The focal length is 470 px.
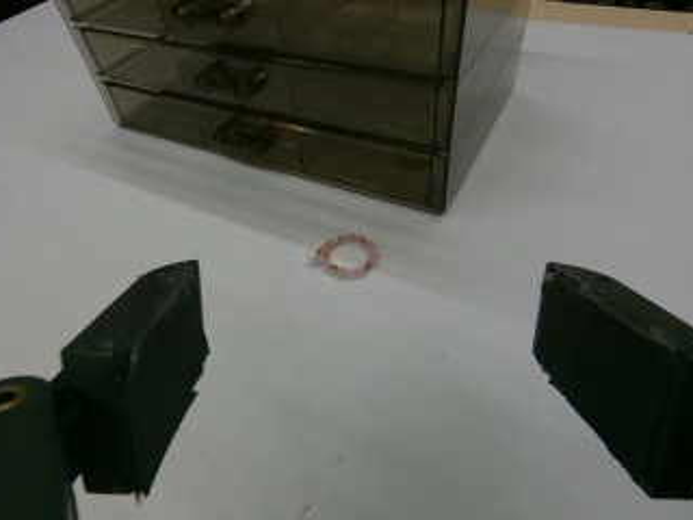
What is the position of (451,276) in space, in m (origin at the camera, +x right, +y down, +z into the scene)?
(0.046, 0.007, 0.209)

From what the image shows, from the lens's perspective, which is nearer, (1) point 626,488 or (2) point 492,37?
(1) point 626,488

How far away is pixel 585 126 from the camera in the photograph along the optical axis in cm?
27.3

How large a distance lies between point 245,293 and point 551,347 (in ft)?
0.48

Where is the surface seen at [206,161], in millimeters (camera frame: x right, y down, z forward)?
(-84, -59, 281)

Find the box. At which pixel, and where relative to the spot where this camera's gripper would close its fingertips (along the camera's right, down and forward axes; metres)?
(302,76), offset (-0.025, -0.090, 0.101)

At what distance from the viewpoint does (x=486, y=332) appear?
0.19m

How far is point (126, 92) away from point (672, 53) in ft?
1.17

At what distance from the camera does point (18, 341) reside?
0.664 ft

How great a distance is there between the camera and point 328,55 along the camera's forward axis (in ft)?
0.65

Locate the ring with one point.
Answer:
(347,254)

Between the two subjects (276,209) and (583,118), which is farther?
(583,118)

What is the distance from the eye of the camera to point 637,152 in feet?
0.83

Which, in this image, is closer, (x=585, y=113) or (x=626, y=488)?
(x=626, y=488)

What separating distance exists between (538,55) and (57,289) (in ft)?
1.10

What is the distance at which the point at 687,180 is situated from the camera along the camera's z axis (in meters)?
0.24

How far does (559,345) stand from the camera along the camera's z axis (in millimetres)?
90

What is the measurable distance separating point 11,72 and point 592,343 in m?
0.48

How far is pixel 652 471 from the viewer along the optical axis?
7.0 cm
